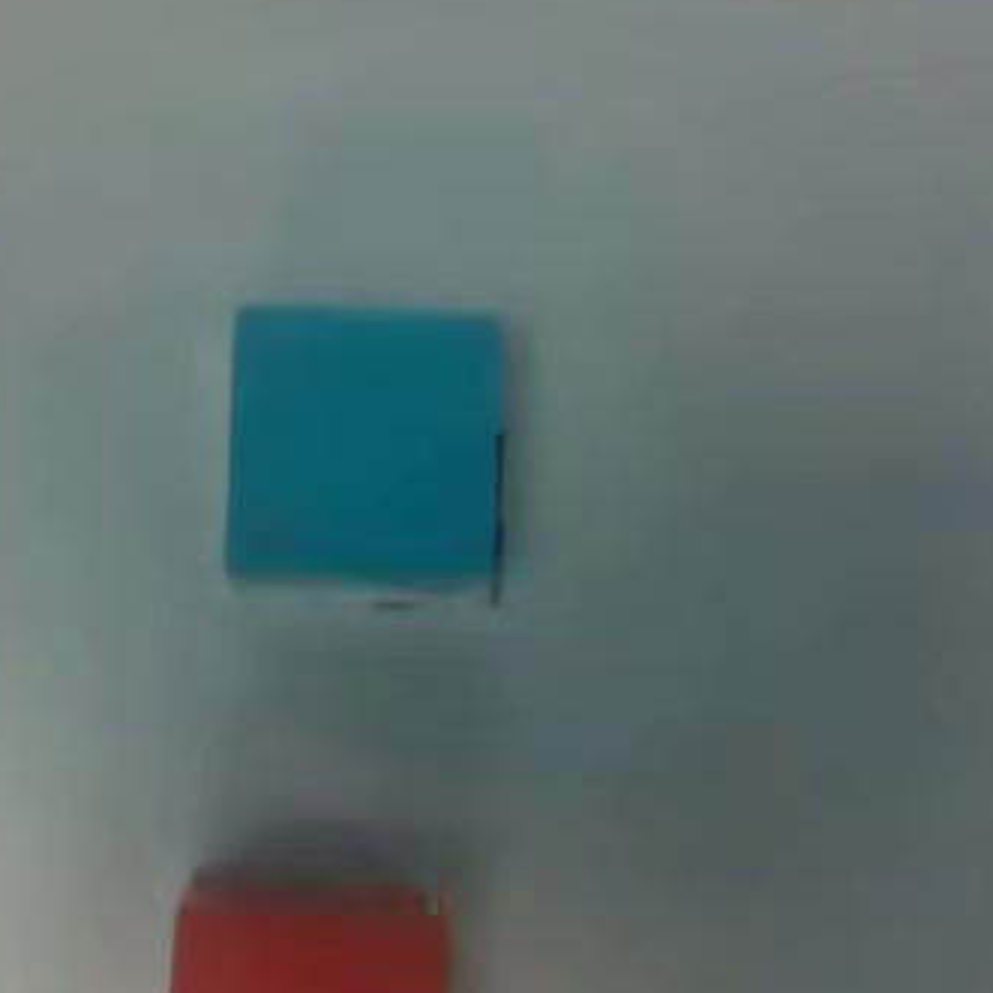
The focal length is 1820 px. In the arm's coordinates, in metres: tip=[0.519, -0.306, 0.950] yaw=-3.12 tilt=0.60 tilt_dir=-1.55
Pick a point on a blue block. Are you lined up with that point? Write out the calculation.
Blue block: at (364, 451)
Going straight down, the gripper lands at: (324, 900)
Gap right in the picture: about 0.005 m
Gap up in the picture: about 0.068 m
Picture right, in the arm's axes = (cos(yaw), sin(yaw)) = (cos(-3.12), sin(-3.12)) = (-1.000, -0.022)
Picture up, in the arm's axes = (-sin(yaw), cos(yaw)) = (0.022, -1.000)
Move = gap right * picture right + gap up * picture up = 0.005 * (-1.000, -0.022) + 0.068 * (0.022, -1.000) = (-0.004, -0.068) m
Target = tip + move = (0.519, -0.306) + (-0.004, -0.068) = (0.515, -0.374) m
Length of the move = sqrt((-0.004)^2 + (-0.068)^2) = 0.068 m
Lined up (within 0.02 m)? 0.068 >= 0.02, so no
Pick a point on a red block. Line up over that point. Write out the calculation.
Red block: at (304, 991)
Going straight down, the gripper lands at: (324, 900)
Gap right in the picture: about -0.003 m
Gap up in the picture: about -0.012 m
Picture right, in the arm's axes = (cos(yaw), sin(yaw)) = (cos(-3.12), sin(-3.12)) = (-1.000, -0.022)
Picture up, in the arm's axes = (-sin(yaw), cos(yaw)) = (0.022, -1.000)
Move = gap right * picture right + gap up * picture up = -0.003 * (-1.000, -0.022) + (-0.012) * (0.022, -1.000) = (0.003, 0.012) m
Target = tip + move = (0.519, -0.306) + (0.003, 0.012) = (0.522, -0.294) m
Length of the move = sqrt(0.003^2 + 0.012^2) = 0.012 m
Lined up before the move (within 0.02 m)? 0.012 < 0.02, so yes
